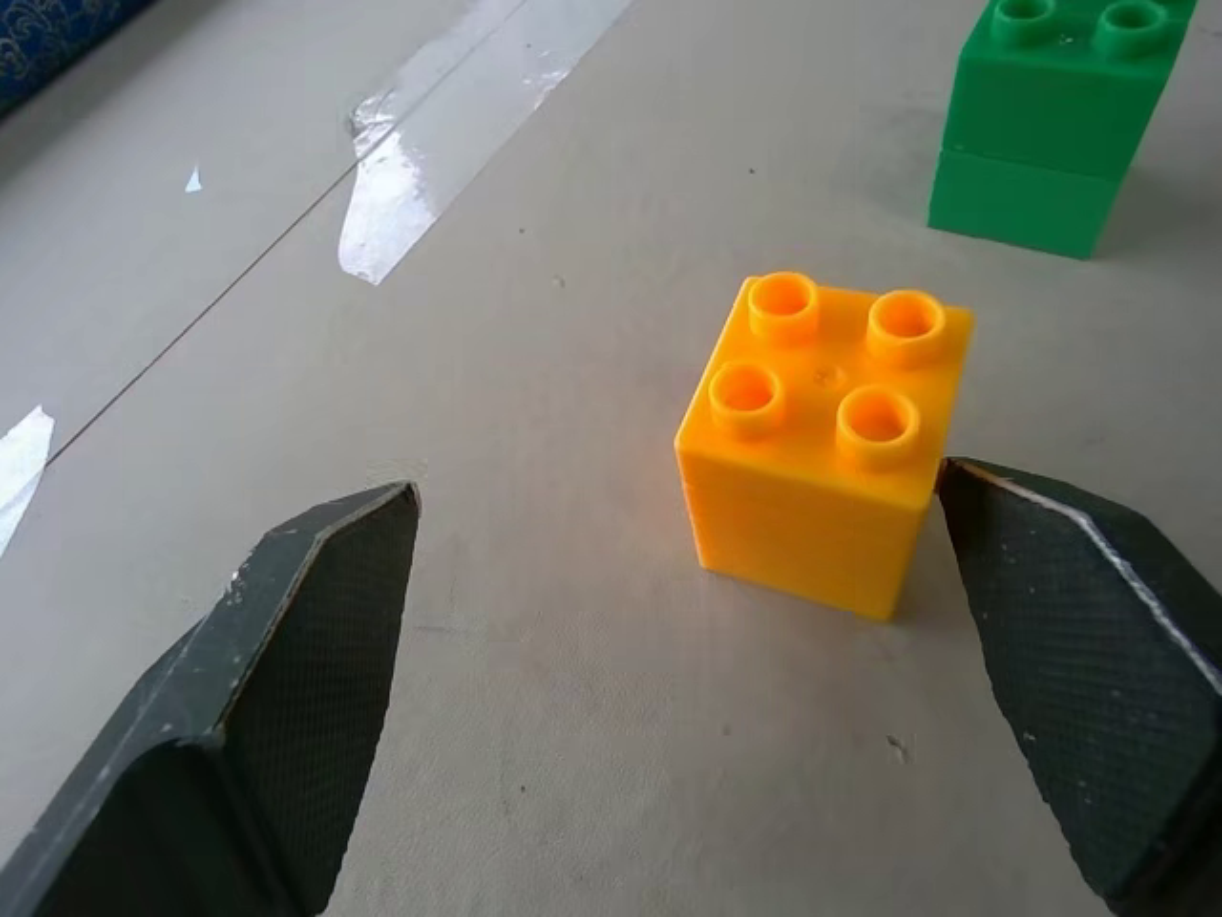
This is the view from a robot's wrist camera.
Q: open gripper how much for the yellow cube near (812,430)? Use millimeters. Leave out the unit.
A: 31
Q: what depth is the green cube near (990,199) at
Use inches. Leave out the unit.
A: 5.6
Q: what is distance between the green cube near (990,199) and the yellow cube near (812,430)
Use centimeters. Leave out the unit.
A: 8.3
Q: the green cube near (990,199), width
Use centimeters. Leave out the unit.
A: 1.4
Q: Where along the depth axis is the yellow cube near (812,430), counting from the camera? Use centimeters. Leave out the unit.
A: 9.3
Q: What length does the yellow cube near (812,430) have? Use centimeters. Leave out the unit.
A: 4.5
